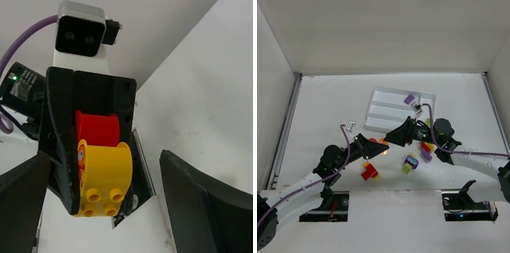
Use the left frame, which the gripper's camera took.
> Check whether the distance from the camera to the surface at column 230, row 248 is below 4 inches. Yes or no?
Yes
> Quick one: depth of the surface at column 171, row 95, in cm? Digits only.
55.4
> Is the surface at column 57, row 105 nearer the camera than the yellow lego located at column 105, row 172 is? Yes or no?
No
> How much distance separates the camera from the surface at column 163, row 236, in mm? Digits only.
390
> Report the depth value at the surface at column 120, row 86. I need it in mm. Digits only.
230
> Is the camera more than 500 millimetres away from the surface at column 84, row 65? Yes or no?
No
